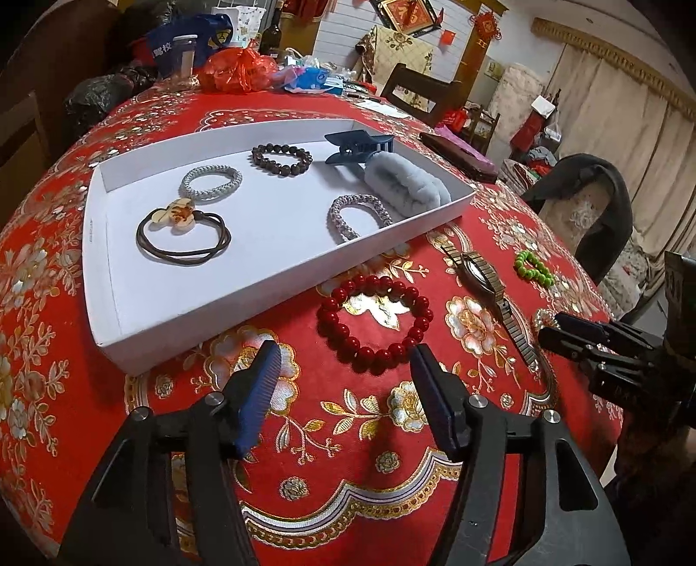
Operator: Depth estimate for the spot at (439, 271), please. Answer in centimeters.
Robot: 20 centimeters
Operator: Depth estimate for the spot at (465, 374), please. Answer in centimeters.
Robot: 15 centimeters
Operator: Depth estimate for the spot at (263, 160), please. Answer in centimeters.
Robot: 24 centimeters
